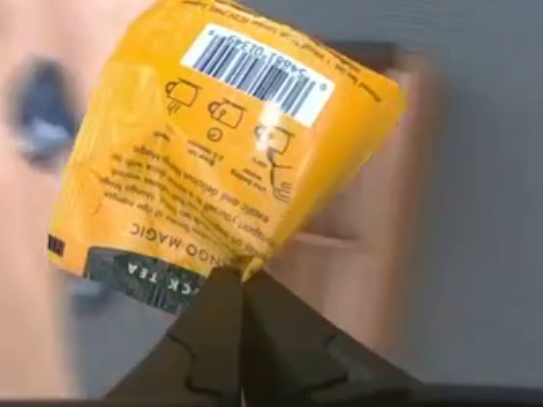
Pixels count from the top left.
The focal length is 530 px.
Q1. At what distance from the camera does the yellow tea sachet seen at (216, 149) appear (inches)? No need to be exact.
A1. 4 inches

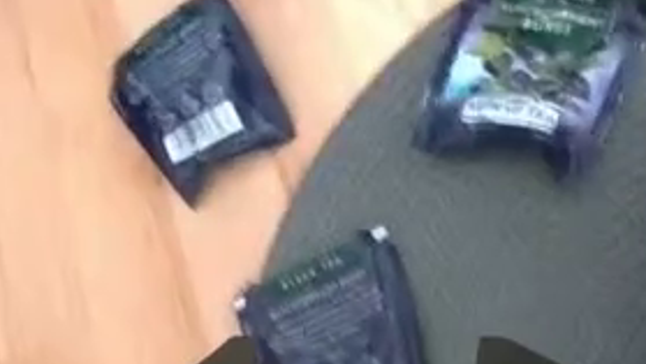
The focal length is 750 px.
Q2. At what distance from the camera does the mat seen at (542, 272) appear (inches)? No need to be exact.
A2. 10 inches

